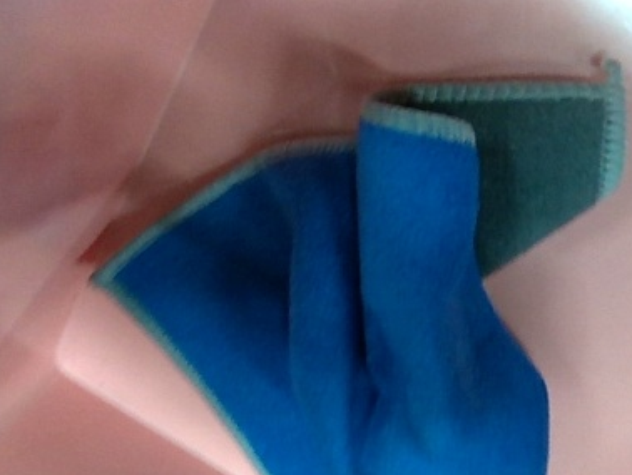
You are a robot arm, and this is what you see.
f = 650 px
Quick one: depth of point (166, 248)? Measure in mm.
233 millimeters

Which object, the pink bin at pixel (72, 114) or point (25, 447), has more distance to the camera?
point (25, 447)

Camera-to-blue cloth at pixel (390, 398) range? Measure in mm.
193 millimeters

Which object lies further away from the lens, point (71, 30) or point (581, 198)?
point (581, 198)

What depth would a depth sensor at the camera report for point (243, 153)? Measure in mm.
217 millimeters

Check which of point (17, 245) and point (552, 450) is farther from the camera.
point (552, 450)

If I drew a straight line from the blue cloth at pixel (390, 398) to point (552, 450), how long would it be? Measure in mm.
87 millimeters

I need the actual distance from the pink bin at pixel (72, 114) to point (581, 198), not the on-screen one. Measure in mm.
143 millimeters

